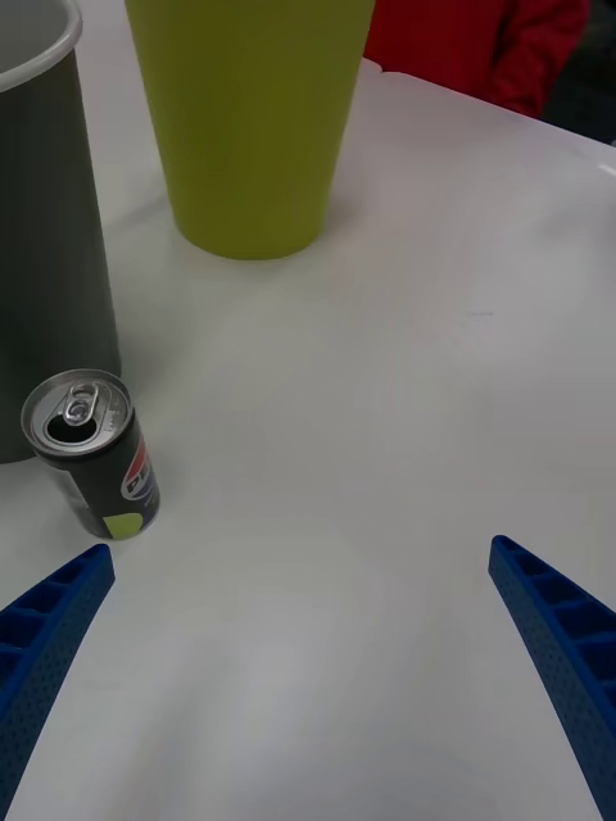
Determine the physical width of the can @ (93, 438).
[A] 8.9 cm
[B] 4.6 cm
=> [B]
